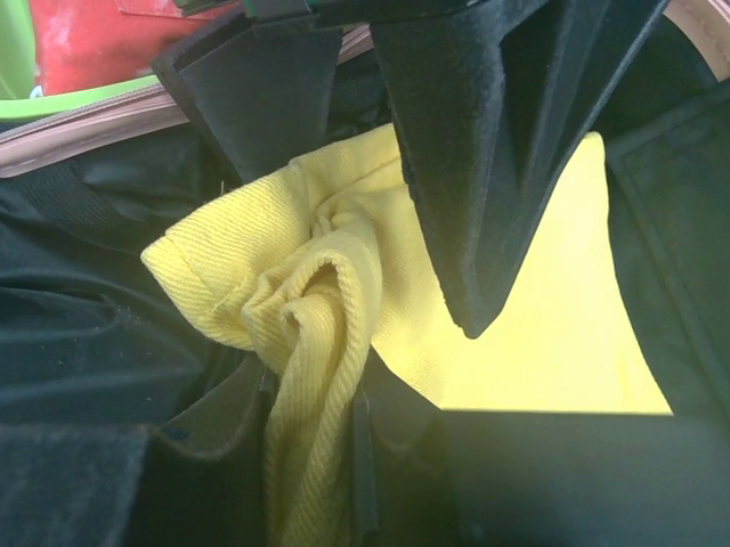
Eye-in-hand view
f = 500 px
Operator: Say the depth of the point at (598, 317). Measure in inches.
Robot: Its depth is about 9.7 in.
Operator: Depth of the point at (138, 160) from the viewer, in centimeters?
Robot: I'd estimate 21.2 cm.
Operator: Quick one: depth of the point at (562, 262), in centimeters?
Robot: Somewhere near 24.0 cm.
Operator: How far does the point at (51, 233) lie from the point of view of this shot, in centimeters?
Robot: It's about 20.4 cm away.
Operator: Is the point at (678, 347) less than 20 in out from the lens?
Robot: Yes
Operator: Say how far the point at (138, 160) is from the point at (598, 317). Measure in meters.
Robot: Straight line: 0.227 m.
